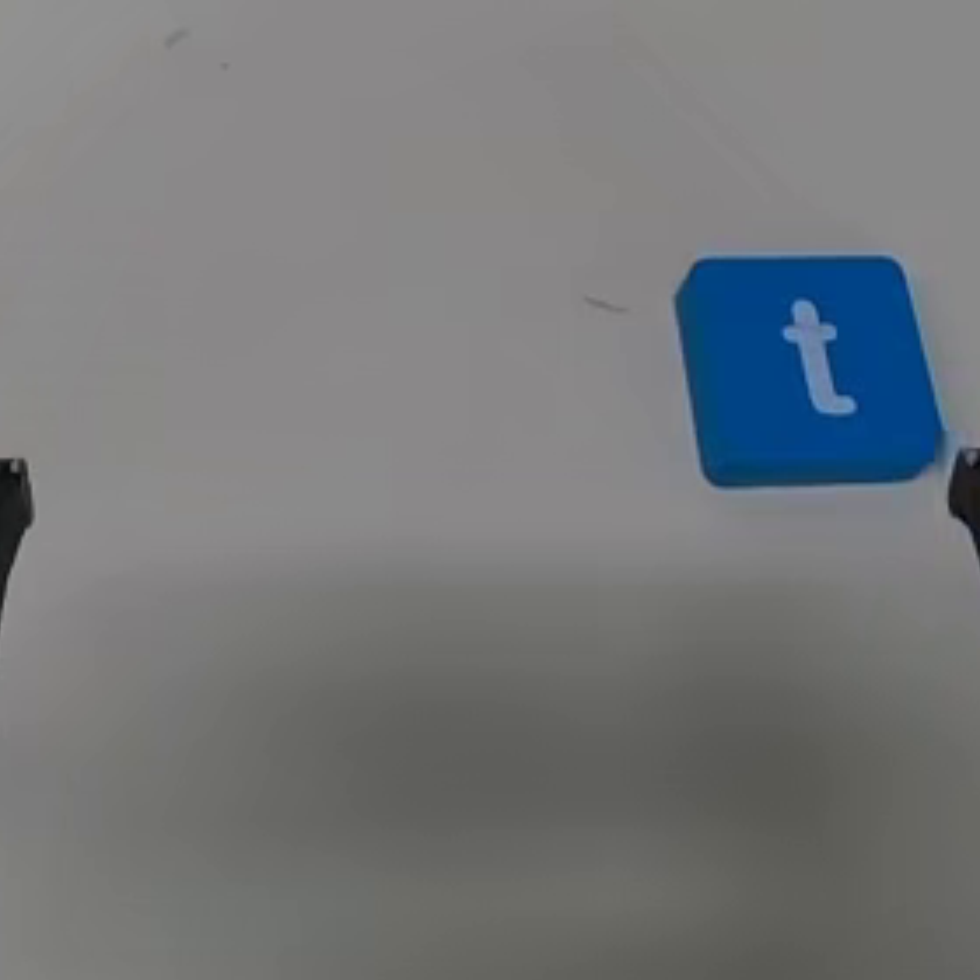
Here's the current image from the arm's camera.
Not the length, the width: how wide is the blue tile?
About 32 millimeters.
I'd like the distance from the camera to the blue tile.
About 187 millimeters.
